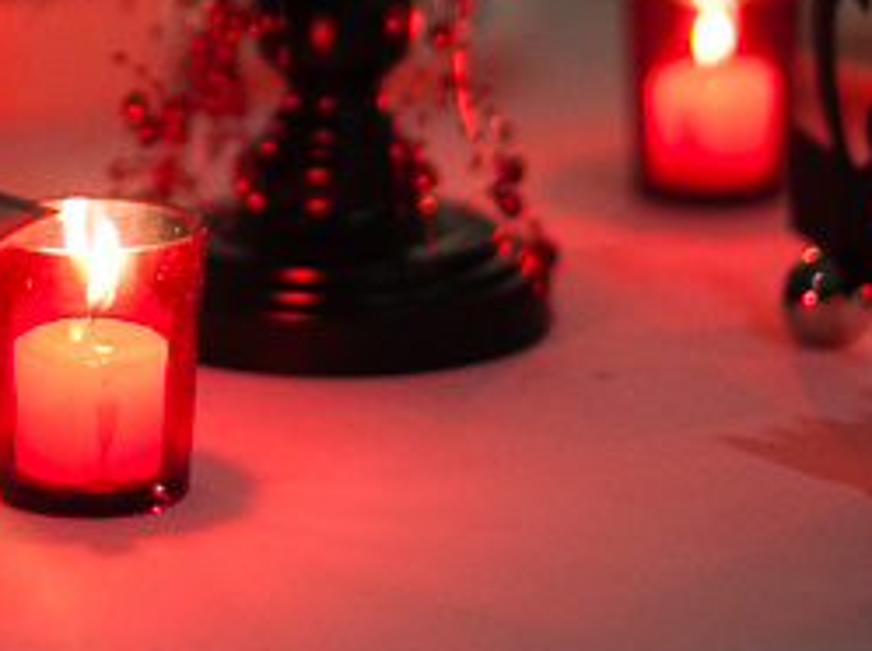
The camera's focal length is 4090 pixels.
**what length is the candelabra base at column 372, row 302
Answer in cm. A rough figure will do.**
8 centimeters.

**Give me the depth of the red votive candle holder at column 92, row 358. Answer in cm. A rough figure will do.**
83 centimeters.

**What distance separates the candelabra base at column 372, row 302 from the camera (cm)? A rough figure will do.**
92 centimeters.

